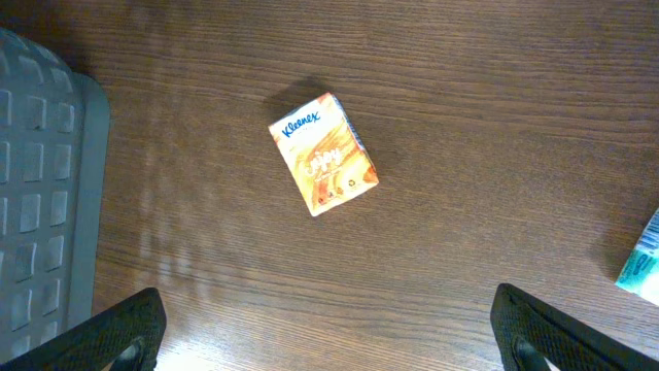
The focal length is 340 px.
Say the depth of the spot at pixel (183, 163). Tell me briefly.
Approximately 11.5 inches.
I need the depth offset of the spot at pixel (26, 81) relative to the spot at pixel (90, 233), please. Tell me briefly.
-3.2 inches, approximately.
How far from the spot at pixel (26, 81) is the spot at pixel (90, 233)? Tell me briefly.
Looks like 5.5 inches.
